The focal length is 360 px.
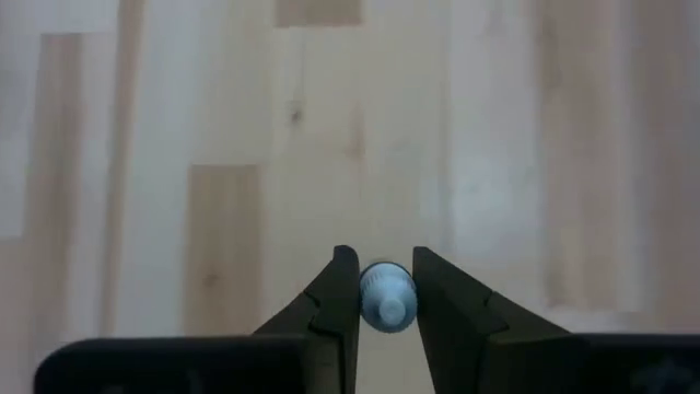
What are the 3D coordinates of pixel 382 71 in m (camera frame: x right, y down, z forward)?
(0.016, -0.065, 0.182)

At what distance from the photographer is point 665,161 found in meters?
0.17

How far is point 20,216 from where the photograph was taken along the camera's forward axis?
0.587 ft

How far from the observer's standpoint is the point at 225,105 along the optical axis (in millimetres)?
183

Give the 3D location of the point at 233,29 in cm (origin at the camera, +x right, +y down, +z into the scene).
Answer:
(-6.3, -9.0, 18.7)

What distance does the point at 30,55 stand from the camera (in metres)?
0.19

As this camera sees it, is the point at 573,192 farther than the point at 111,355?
Yes

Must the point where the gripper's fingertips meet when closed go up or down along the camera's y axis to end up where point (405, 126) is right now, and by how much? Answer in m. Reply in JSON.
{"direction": "up", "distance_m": 0.055}

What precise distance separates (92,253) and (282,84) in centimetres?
12.8

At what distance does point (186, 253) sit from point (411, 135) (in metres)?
0.13

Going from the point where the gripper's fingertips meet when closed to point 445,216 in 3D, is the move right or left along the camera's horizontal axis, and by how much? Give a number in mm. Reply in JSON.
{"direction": "right", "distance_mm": 36}

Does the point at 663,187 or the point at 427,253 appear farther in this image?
the point at 663,187

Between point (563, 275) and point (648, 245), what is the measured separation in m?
0.04

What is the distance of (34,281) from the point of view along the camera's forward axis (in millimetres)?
175

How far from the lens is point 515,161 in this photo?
0.17m

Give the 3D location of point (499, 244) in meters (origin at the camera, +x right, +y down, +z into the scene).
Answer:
(0.071, 0.022, 0.170)

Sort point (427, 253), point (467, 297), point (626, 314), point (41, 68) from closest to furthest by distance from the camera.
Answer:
point (467, 297)
point (427, 253)
point (626, 314)
point (41, 68)

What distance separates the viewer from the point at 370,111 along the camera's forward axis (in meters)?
0.18

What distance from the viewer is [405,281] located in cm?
9.3

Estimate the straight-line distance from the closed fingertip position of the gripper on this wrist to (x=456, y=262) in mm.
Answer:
74

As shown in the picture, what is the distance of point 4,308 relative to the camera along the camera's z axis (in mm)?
174

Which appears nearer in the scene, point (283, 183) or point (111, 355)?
point (111, 355)

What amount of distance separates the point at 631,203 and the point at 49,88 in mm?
304

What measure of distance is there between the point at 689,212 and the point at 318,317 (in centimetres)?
19.9

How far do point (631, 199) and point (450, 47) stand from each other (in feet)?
0.38

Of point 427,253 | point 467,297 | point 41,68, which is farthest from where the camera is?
point 41,68

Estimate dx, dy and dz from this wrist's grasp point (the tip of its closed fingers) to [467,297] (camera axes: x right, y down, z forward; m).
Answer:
(0.013, 0.002, -0.037)
